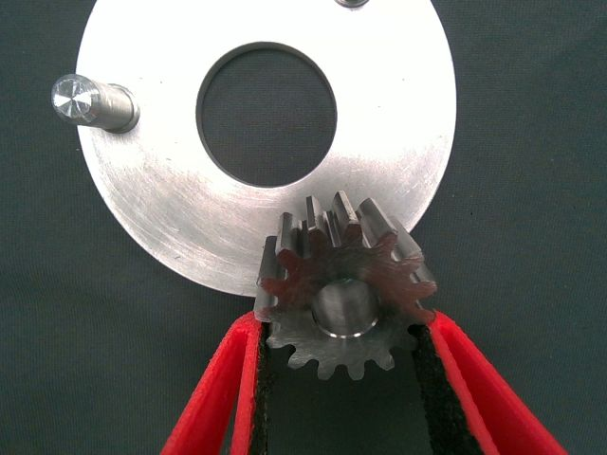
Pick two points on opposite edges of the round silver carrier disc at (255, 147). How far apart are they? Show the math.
Actual size ≈ 13.7 cm
Edge pixels: (82, 147), (450, 147)
Apparent size = 450 - 82 = 368 px
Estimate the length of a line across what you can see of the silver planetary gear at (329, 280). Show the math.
Actual size ≈ 3.9 cm
Edge pixels: (278, 231), (399, 346)
Apparent size = sqrt((399 - 278)^2 + (346 - 231)^2) = 167 px
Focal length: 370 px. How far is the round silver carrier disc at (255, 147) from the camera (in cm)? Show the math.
Depth = focal length * actual size / apparent size = 370 * 13.7 / 368 = 13.8 cm
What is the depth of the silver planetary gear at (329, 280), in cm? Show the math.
Depth = focal length * actual size / apparent size = 370 * 3.9 / 167 = 8.6 cm
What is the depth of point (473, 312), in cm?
15.5
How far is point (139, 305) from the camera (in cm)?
15.2
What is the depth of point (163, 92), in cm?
13.2
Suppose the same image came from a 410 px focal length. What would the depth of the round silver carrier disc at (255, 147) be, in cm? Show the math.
Depth = focal length * actual size / apparent size = 410 * 13.7 / 368 = 15.3 cm
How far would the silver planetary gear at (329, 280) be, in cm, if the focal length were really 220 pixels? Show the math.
Depth = focal length * actual size / apparent size = 220 * 3.9 / 167 = 5.1 cm
